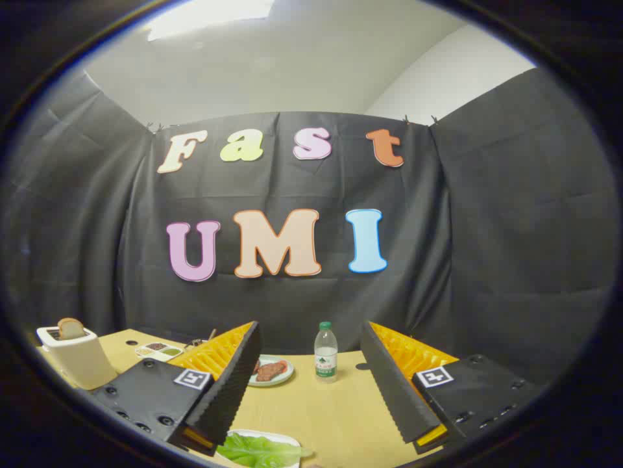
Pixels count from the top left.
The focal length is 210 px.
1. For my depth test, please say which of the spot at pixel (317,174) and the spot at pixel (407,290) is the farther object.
the spot at pixel (317,174)
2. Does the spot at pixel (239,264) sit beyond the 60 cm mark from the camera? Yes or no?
yes
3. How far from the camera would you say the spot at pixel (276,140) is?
about 106.1 cm
